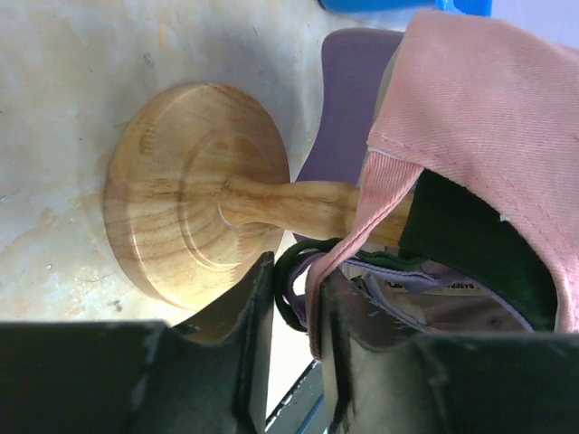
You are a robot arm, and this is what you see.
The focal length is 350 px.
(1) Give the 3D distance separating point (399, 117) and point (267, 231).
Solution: My estimate is 18.0 centimetres.
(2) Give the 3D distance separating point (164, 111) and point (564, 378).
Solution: My estimate is 19.8 centimetres.
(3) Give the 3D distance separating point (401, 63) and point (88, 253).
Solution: My estimate is 17.6 centimetres.
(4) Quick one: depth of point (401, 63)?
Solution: Point (401, 63) sits about 12.3 centimetres away.
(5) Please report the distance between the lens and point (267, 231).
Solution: Around 28.1 centimetres.
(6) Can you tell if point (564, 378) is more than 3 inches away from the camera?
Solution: No.
